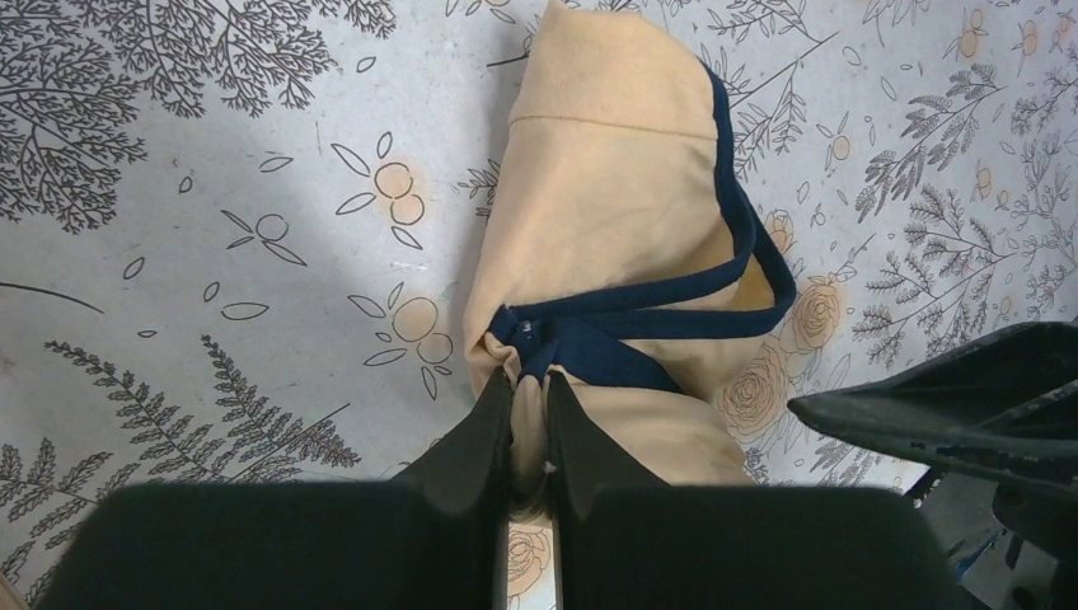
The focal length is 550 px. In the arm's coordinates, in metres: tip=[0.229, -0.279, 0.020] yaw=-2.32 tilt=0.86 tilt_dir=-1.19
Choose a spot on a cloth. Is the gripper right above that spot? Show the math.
Cloth: pixel (623, 212)
Going straight down, the gripper lands at: (514, 369)
Gap right in the picture ≈ 0.021 m
Gap up in the picture ≈ 0.045 m
Picture right, in the arm's axes = (cos(yaw), sin(yaw)) = (cos(-2.32), sin(-2.32)) = (-0.681, -0.732)
Picture up, in the arm's axes = (-sin(yaw), cos(yaw)) = (0.732, -0.681)
Move = gap right * picture right + gap up * picture up = 0.021 * (-0.681, -0.732) + 0.045 * (0.732, -0.681) = (0.019, -0.046) m
Target = tip + move = (0.229, -0.279) + (0.019, -0.046) = (0.248, -0.325) m
Length of the move = sqrt(0.019^2 + (-0.046)^2) = 0.050 m
Lined up (within 0.02 m)? 0.050 >= 0.02, so no
